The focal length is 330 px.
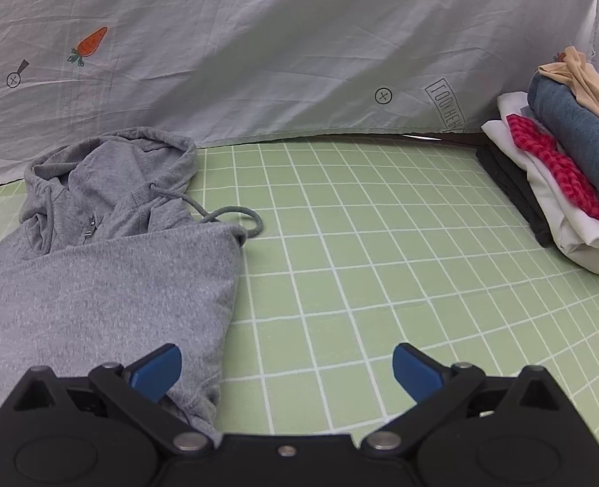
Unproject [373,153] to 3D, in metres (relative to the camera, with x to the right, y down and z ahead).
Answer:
(0.113, -0.139, 0.487)

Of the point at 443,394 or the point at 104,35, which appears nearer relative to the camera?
the point at 443,394

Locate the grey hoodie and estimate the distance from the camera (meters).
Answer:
(88, 293), 0.210 meters

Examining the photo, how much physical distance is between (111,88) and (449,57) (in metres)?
0.504

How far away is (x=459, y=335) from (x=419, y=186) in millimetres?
237

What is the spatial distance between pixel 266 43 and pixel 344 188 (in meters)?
0.226

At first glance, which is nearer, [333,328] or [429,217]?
[333,328]

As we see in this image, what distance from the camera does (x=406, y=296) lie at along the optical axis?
0.281 meters

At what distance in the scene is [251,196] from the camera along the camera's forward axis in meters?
0.368

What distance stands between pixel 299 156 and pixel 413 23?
26.7 centimetres

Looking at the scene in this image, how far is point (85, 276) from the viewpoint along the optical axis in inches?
8.64

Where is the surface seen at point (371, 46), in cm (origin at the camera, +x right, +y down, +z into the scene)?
(10.3, -28.2, 40.5)

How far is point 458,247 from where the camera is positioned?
0.339 meters

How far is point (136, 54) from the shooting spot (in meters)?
0.368

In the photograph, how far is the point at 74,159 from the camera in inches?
14.75

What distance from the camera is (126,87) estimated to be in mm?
393

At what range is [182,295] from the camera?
23.3cm

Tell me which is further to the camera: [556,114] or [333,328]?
[556,114]

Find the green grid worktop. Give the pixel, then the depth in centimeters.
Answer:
(371, 267), 30.3 centimeters
